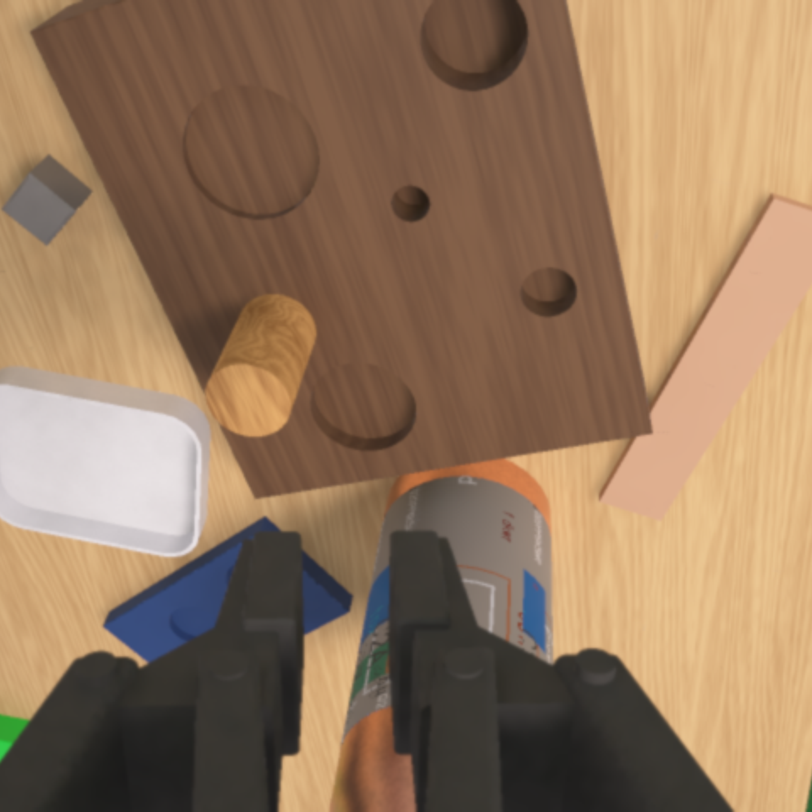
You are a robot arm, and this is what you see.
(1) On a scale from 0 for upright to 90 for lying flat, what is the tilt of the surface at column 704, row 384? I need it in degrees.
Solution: 90
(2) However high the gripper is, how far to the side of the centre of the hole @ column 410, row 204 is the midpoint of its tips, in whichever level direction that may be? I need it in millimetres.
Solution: 13
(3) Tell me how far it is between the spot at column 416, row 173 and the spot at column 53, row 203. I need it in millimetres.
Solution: 117
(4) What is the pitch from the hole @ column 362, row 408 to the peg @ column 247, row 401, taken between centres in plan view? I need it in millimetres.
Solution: 39
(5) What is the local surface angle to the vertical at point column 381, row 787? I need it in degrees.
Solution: 26
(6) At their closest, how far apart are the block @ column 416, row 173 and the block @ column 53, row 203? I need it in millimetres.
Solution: 19
